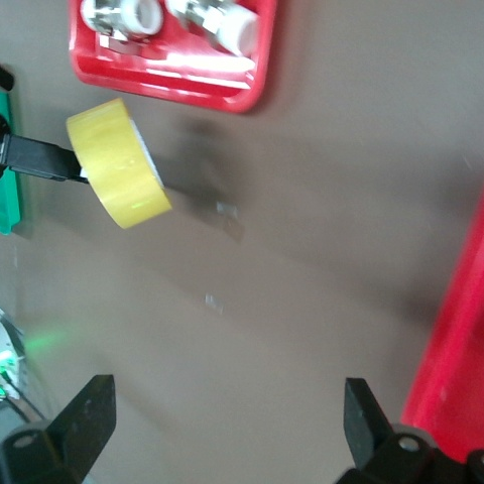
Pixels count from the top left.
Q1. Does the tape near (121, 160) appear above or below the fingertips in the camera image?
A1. above

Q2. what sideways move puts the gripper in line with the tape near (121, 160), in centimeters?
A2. left: 10.5

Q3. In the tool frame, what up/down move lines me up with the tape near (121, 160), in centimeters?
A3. up: 11.0

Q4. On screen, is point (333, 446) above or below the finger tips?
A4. below

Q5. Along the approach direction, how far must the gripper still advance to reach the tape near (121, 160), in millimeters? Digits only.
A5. 182

